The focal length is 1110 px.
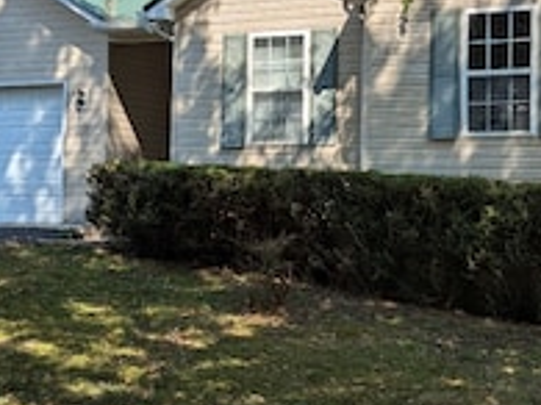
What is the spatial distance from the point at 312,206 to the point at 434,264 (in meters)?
1.44

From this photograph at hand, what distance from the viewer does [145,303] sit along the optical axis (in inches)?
401

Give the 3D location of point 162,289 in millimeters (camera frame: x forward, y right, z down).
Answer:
(10780, -1043, 844)

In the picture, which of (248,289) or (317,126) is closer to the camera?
(248,289)

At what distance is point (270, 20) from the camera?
46.0 ft

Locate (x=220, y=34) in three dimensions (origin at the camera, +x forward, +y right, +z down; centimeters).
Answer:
(1437, -64, -218)

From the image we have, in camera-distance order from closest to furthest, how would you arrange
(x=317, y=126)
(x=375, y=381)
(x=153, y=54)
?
(x=375, y=381) < (x=317, y=126) < (x=153, y=54)

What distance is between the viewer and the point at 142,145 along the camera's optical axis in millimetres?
16267

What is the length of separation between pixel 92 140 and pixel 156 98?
1320 mm

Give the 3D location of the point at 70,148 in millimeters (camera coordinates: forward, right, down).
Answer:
(15824, -2828, -771)

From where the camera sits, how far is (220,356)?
834cm

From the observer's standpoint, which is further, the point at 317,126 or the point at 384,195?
the point at 317,126

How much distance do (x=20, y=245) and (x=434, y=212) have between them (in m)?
4.97

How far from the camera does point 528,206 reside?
10.4 m

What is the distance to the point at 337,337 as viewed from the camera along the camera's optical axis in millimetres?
9243

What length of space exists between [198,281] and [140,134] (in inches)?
211

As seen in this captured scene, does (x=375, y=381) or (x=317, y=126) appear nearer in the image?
(x=375, y=381)

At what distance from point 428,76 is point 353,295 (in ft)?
9.74

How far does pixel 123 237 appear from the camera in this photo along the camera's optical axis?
41.1 feet

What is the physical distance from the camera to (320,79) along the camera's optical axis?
13.6 metres

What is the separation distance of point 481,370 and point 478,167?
424 cm

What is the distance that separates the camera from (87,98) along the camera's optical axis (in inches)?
621

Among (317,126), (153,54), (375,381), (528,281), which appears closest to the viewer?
(375,381)
